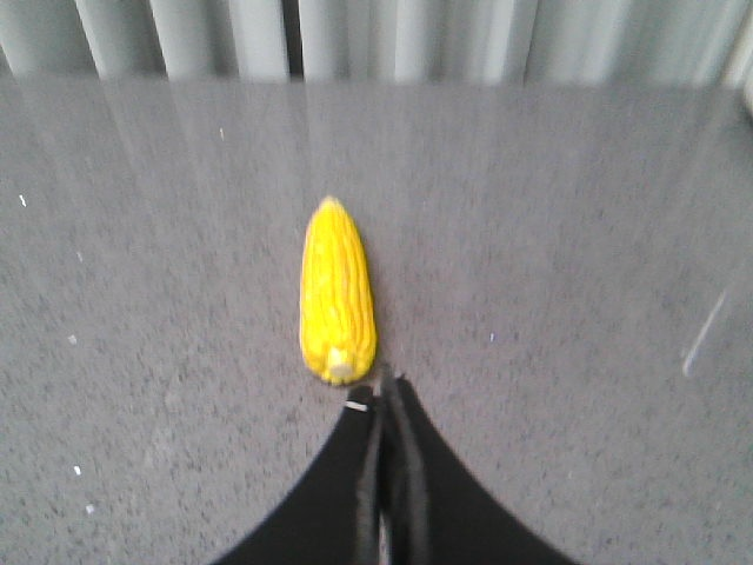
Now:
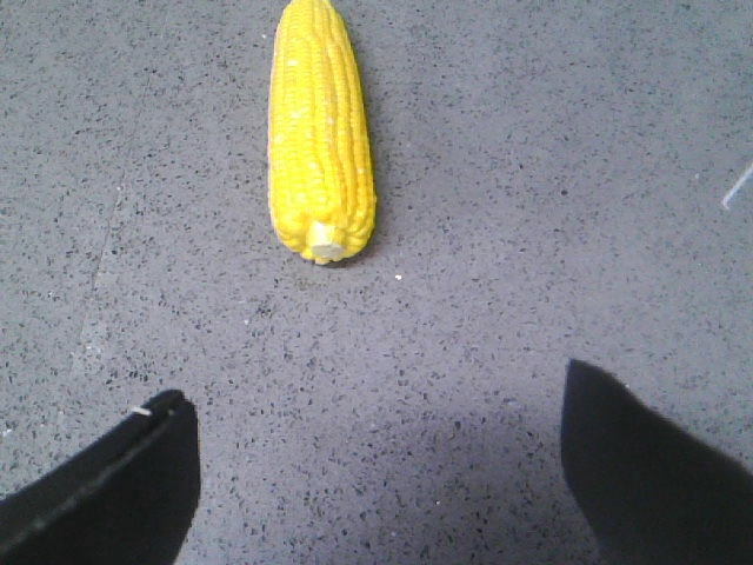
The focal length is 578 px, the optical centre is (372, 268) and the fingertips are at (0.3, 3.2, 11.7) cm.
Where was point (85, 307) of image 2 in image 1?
[156, 417]
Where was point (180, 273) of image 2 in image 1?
[229, 393]
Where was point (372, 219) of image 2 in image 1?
[374, 350]
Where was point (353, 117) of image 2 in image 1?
[361, 283]
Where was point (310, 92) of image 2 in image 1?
[331, 266]
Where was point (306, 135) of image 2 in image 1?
[328, 294]
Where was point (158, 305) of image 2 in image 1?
[211, 415]
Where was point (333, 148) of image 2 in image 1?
[347, 302]
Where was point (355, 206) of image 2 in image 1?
[362, 339]
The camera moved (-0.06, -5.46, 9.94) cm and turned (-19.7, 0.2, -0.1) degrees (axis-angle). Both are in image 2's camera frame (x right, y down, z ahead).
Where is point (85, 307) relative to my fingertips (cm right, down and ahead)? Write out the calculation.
Match in image 1: (156, 417)
Lens distortion: small
With the camera's turn undone = (156, 417) rotated by (19.7, -0.2, 0.1) degrees = (160, 215)
Disparity in y = 215 - 307 = -92 px
Pixels from centre = 215 - 268 = -53 px
Depth = (focal length × move down - pixels from centre × move ahead) / disparity = (578 × (-5.46) - (-53) × 9.94) / (-92) = (-3155.88 - (-526.82)) / (-92) = -2629.06 / (-92) = 28.6 cm
Right of the camera = (x - centre x) × depth / focal length = (85 - 372) × 28.6 / 578 = -14.2 cm
Down from the camera = (y - centre y) × depth / focal length = (307 - 268) × 28.6 / 578 = 1.9 cm
From the fingertips = (right, down, depth) - fingertips = (-14.2, 1.9, 28.6) - (0.3, 3.2, 11.7) = (-14.5, -1.3, 16.9) cm
Would the fingertips close on that exact spot? no
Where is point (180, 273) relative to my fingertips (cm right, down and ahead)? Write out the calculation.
Match in image 1: (229, 393)
Lens distortion: small
With the camera's turn undone = (229, 393) rotated by (19.7, -0.2, 0.1) degrees = (229, 192)
Disparity in y = 192 - 273 = -81 px
Pixels from centre = 192 - 268 = -76 px
Depth = (focal length × move down - pixels from centre × move ahead) / disparity = (578 × (-5.46) - (-76) × 9.94) / (-81) = (-3155.88 - (-755.44)) / (-81) = -2400.44 / (-81) = 29.6 cm
Right of the camera = (x - centre x) × depth / focal length = (180 - 372) × 29.6 / 578 = -9.8 cm
Down from the camera = (y - centre y) × depth / focal length = (273 - 268) × 29.6 / 578 = 0.3 cm
From the fingertips = (right, down, depth) - fingertips = (-9.8, 0.3, 29.6) - (0.3, 3.2, 11.7) = (-10.1, -2.9, 17.9) cm
Would the fingertips close on that exact spot? no
